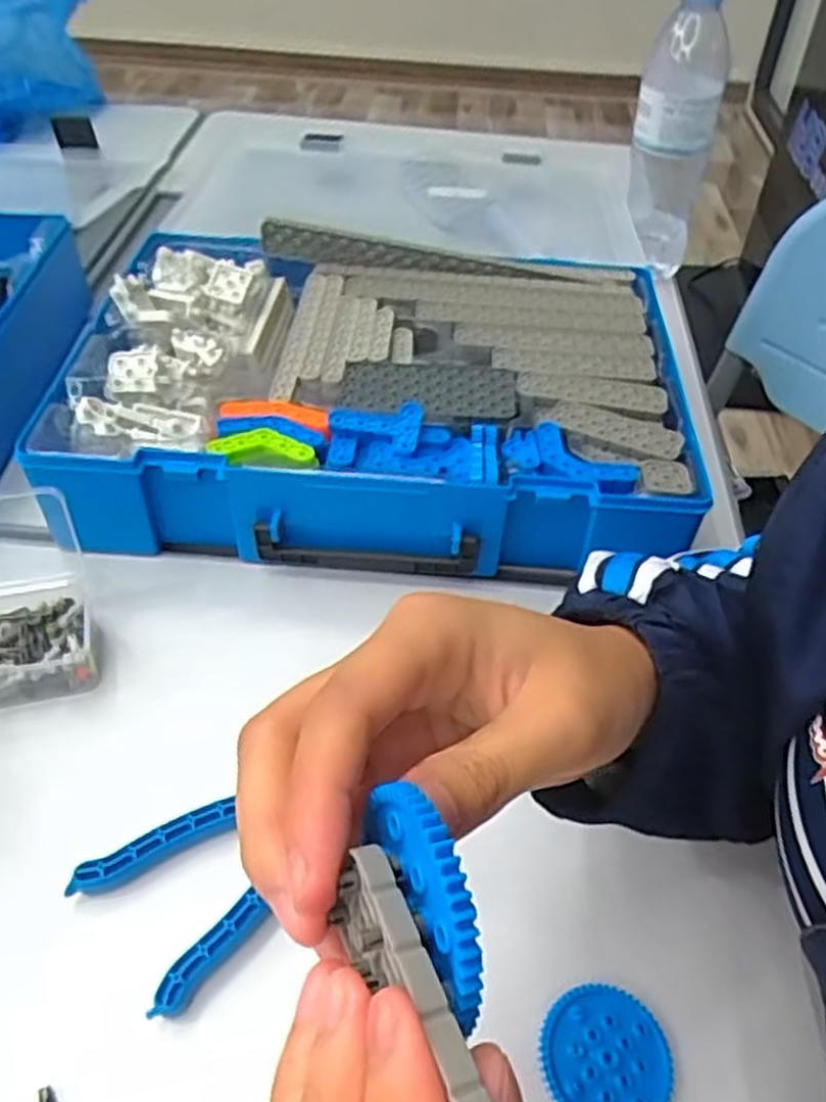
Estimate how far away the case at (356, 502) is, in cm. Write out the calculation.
Edge pixels: (23, 476), (676, 358)
Actual size: about 42.3 cm
Size in the image = sqrt((676 - 23)^2 + (476 - 358)^2) = 664 px
Focal length: about 810 px
Depth = focal length * actual size / size in the image = 810 * 42.3 / 664 = 51.6 cm
